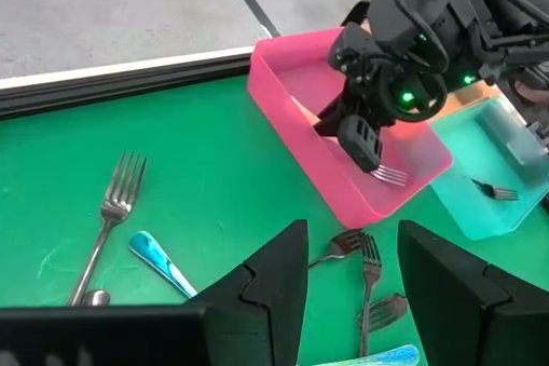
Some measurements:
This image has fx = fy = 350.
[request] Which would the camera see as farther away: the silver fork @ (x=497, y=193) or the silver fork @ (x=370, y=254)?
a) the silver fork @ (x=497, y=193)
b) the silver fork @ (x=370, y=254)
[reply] a
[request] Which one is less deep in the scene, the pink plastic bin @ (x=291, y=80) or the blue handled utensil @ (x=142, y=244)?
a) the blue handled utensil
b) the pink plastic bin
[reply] a
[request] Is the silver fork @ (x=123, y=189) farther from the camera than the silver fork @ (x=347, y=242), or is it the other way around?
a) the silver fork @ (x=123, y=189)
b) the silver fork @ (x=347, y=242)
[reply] b
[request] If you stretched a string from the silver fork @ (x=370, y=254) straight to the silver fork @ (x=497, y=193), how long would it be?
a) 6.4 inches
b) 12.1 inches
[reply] b
